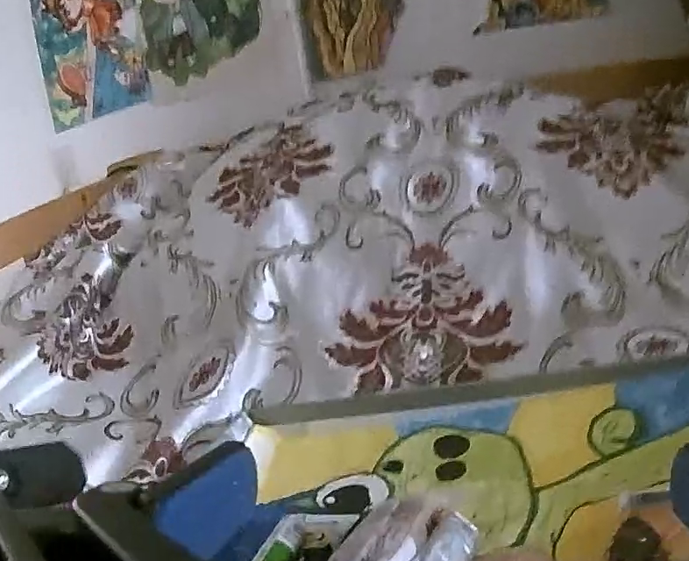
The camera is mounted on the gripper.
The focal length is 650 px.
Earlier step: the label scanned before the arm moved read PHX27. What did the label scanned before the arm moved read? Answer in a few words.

It read PHX27.

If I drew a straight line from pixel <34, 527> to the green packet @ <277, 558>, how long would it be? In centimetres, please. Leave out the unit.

27.1

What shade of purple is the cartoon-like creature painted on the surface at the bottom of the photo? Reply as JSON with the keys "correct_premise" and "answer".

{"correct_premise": false, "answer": "The painted creature is green, not purple."}

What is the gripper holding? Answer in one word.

Nothing

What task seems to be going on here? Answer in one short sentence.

The task isn't clear, but it may involve handling the small packaged items at the bottom of the view.

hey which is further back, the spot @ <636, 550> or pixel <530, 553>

pixel <530, 553>

